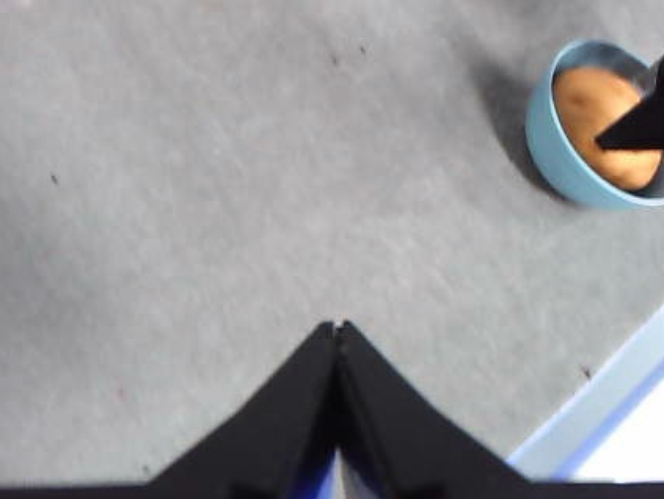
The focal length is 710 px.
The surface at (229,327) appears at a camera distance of 36.8 cm.
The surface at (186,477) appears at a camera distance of 8.1 cm.
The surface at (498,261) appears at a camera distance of 45.1 cm.
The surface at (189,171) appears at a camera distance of 38.6 cm.
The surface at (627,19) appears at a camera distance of 58.6 cm.
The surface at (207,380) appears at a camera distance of 35.5 cm.
